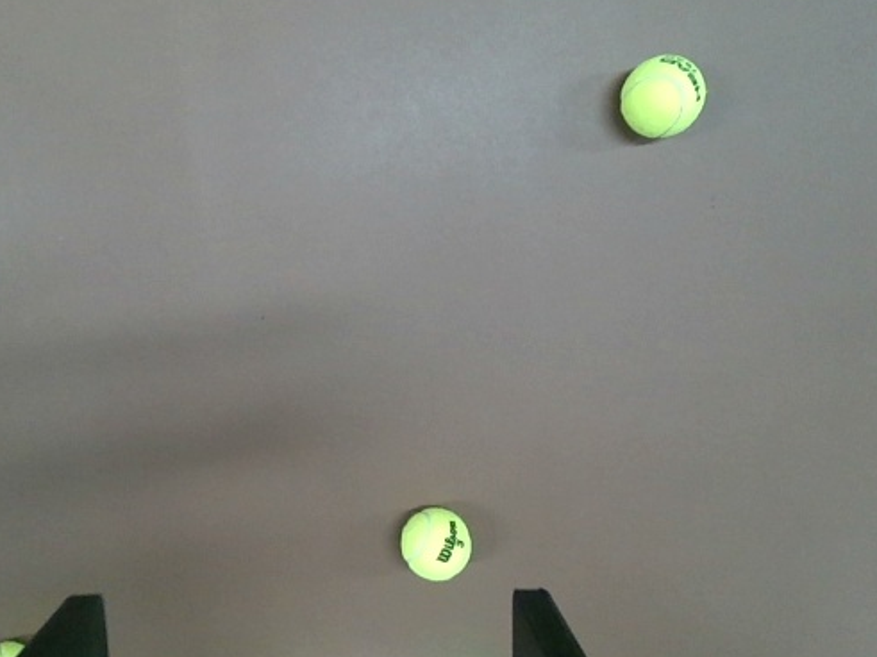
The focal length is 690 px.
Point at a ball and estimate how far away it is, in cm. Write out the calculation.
Position in the image: (663, 90)
Edges: (645, 61), (680, 131)
Apparent span = √((680 − 645)² + (131 − 61)²) = 78 px
Actual span ≈ 6.5 cm
Depth = focal length × actual span / apparent span = 690 × 6.5 / 78 = 57.5 cm
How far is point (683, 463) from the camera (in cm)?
69.3
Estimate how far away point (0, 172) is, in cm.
62.3
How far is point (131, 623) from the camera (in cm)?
72.8
